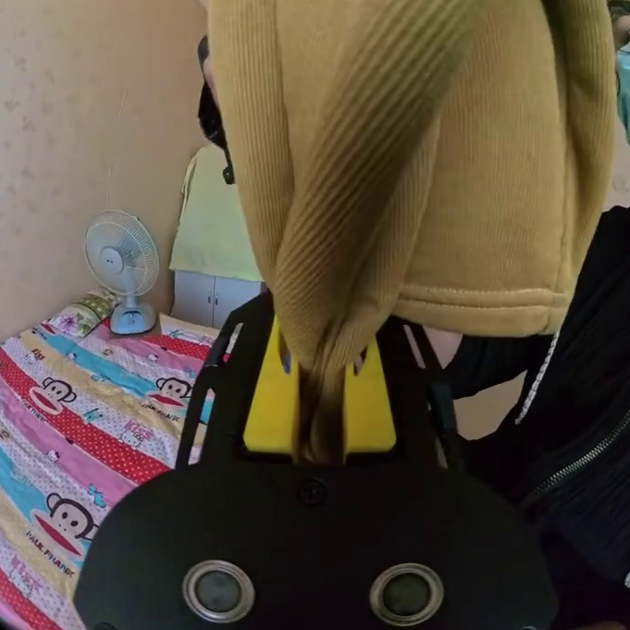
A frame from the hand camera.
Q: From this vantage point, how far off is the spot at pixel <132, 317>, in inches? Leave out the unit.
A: 38.4
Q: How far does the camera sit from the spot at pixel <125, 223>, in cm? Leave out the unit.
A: 75.1
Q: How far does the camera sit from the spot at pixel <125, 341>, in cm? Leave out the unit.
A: 87.6
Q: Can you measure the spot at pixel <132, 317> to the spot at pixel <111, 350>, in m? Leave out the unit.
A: 0.206
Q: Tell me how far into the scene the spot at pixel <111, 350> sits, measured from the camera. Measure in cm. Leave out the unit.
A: 80.9
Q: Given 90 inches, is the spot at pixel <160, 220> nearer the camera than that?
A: yes
